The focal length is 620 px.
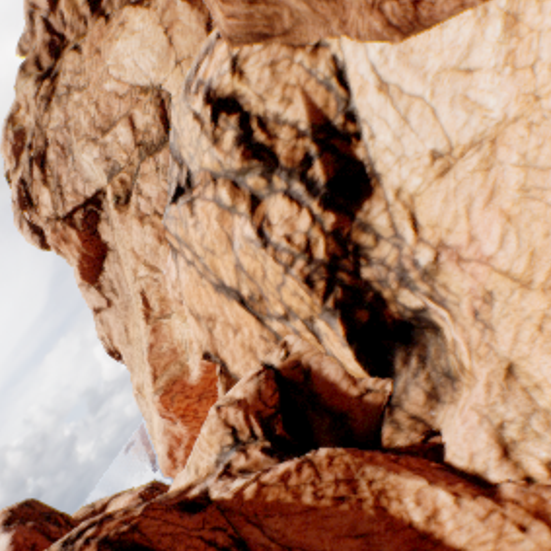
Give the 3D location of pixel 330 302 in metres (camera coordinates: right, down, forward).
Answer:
(0.95, 0.62, 12.78)

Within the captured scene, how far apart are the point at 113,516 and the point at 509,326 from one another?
22.8 feet

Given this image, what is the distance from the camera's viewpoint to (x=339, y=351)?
1292cm

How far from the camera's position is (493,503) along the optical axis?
28.6ft

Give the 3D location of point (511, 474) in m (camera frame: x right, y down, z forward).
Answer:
(3.18, 2.84, 9.16)

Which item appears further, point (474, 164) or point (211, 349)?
point (211, 349)

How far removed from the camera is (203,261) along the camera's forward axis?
16.4 m

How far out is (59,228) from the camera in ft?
110

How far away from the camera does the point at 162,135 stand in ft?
90.0

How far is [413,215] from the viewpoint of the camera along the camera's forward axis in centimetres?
1204

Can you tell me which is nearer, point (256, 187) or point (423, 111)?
point (423, 111)

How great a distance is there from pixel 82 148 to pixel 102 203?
9.68 feet

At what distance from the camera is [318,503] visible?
9.83 meters

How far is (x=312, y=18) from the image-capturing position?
13.6 meters

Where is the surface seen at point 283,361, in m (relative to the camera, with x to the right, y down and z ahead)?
(0.06, 1.96, 13.95)

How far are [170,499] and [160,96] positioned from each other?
20458 millimetres

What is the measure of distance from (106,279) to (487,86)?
27.1m

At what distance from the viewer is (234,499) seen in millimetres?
10330

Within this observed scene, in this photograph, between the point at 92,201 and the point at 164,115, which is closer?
the point at 164,115

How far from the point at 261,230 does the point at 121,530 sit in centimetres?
714

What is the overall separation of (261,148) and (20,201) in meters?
25.9

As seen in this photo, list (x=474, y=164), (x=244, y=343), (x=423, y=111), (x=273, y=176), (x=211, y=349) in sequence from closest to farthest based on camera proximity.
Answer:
1. (x=474, y=164)
2. (x=423, y=111)
3. (x=273, y=176)
4. (x=244, y=343)
5. (x=211, y=349)

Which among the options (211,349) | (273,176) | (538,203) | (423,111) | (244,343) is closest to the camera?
(538,203)
